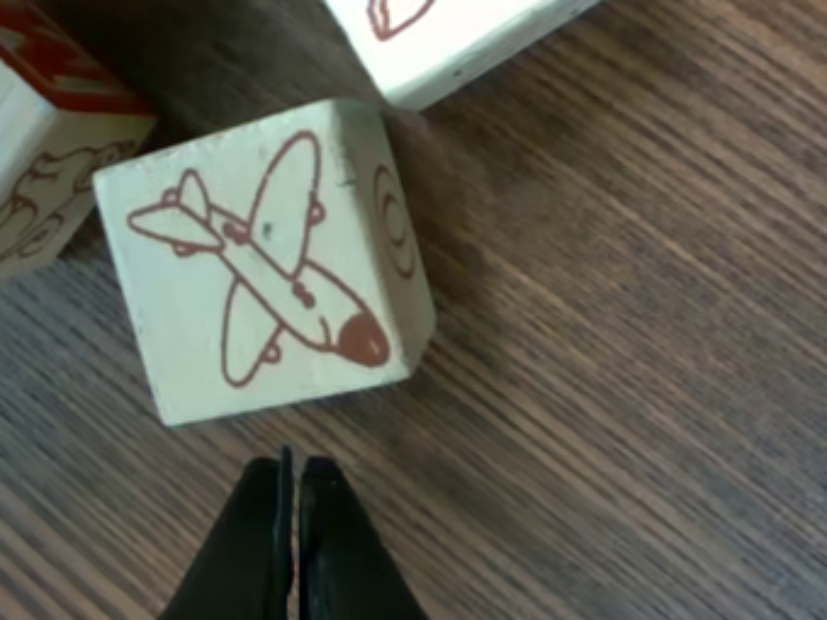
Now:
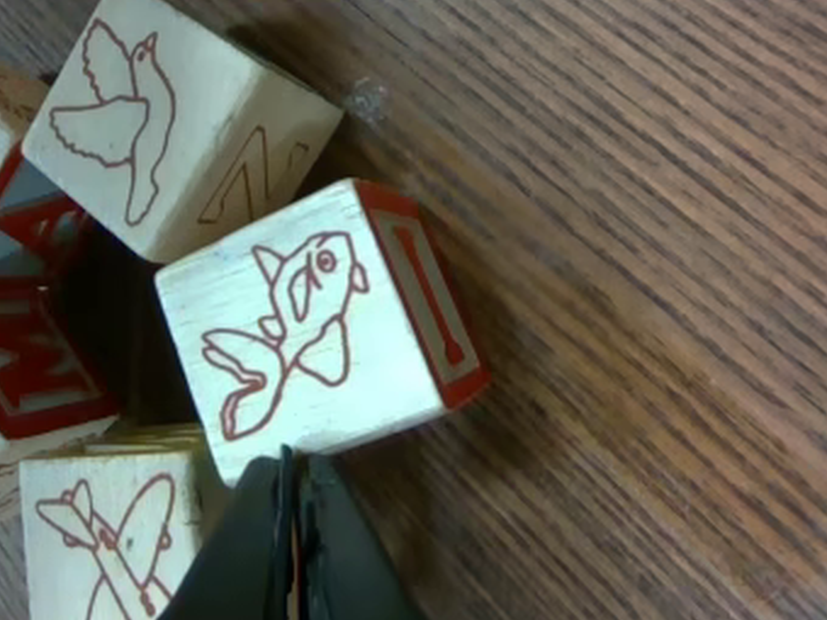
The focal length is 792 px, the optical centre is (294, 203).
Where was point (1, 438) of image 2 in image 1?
[50, 108]
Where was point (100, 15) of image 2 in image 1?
out of view
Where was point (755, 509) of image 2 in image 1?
out of view
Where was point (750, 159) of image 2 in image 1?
out of view
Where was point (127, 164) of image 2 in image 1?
out of view
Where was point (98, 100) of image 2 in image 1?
out of view
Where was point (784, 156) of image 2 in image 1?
out of view
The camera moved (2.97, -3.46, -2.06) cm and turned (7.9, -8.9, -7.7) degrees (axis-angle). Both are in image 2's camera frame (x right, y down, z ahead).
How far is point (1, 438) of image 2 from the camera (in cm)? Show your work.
In image 1: (50, 108)
Lens distortion: small
Corrected for the turn = (50, 108) rotated by (-7.9, 8.9, 7.7) degrees = (188, 196)
Parallax in y = 196 - 438 = -242 px
Pixels from centre = 196 - 203 = -7 px
Depth = (focal length × move down - pixels from centre × move ahead) / parallax = (792 × (-3.46) - (-7) × (-2.06)) / (-242) = (-2740.32 - 14.42) / (-242) = -2754.74 / (-242) = 11.4 cm
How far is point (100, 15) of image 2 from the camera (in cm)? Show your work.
In image 1: out of view, so can't triangulate
Depth ≈ 11.0 cm
